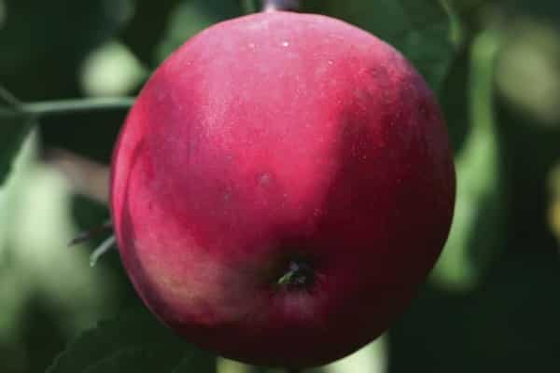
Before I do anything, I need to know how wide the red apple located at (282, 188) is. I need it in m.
The red apple located at (282, 188): about 0.073 m.
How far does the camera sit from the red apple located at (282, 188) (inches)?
12.3 in.
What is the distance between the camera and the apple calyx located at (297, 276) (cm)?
I'd estimate 32.0 cm.
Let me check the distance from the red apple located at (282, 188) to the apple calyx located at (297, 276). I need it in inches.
It comes to 0.8 in.
